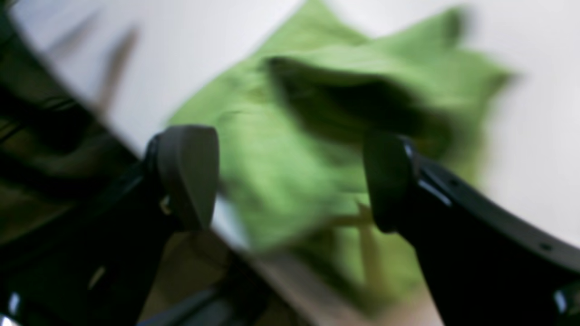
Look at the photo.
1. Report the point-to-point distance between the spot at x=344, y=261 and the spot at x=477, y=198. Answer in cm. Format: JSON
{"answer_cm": 10.5}
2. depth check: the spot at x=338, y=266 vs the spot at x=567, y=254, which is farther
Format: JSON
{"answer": "spot at x=338, y=266"}
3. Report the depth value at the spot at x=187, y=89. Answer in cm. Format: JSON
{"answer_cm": 22.4}
